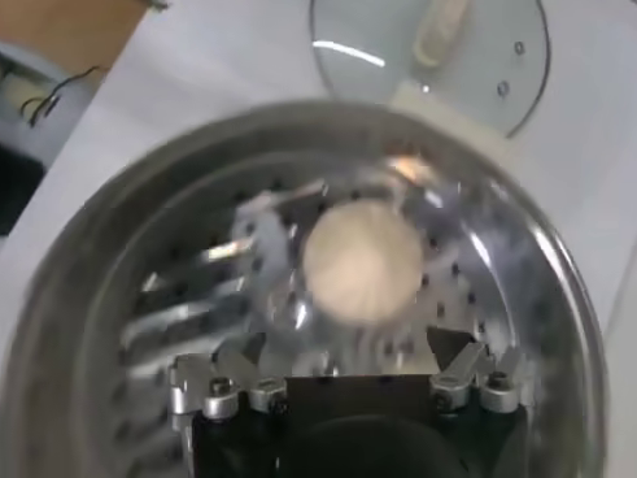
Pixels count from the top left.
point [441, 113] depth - 18.5 inches
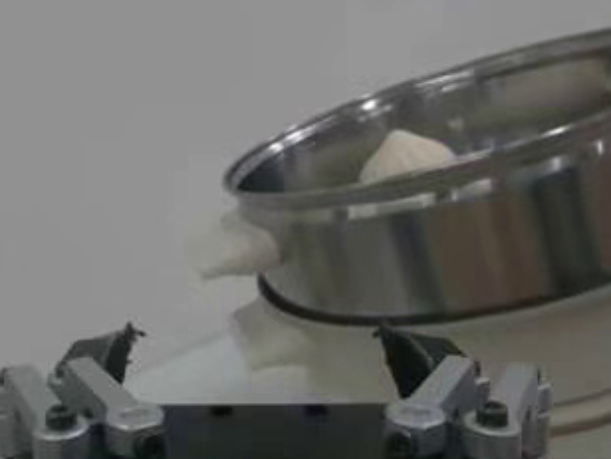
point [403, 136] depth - 19.1 inches
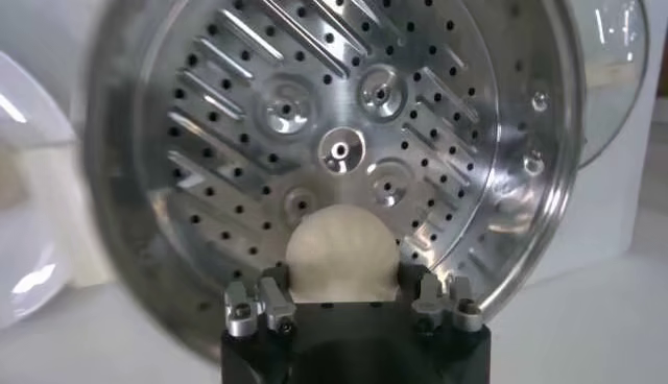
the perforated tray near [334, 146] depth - 10.2 inches
